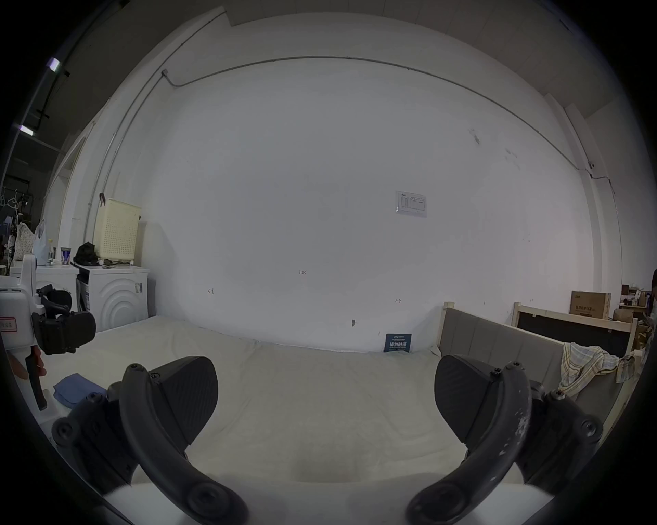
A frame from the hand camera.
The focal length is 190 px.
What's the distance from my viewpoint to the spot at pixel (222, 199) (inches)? Around 47.4 inches.
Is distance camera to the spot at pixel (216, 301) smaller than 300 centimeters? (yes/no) yes
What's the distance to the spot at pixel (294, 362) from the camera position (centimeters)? I'd estimate 87.3 centimeters.
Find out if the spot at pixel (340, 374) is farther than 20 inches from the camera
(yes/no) yes
